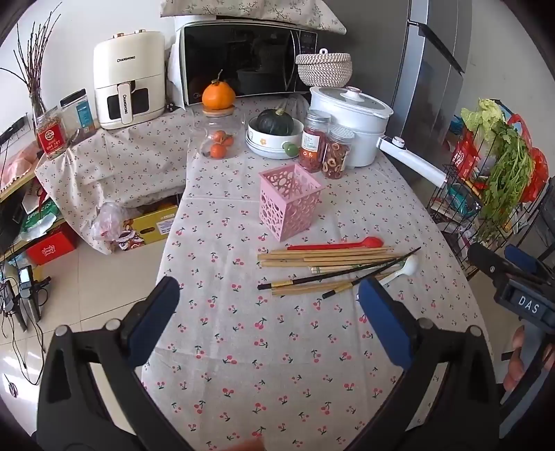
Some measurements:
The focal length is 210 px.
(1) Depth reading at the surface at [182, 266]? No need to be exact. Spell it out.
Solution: Three hundred thirteen millimetres
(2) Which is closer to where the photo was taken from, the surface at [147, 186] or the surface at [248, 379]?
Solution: The surface at [248, 379]
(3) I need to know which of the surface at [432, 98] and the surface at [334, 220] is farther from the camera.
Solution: The surface at [432, 98]
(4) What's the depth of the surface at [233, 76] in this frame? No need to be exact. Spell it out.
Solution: Five hundred eighteen millimetres
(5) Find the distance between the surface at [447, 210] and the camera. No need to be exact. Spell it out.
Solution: Four hundred eighty-six millimetres
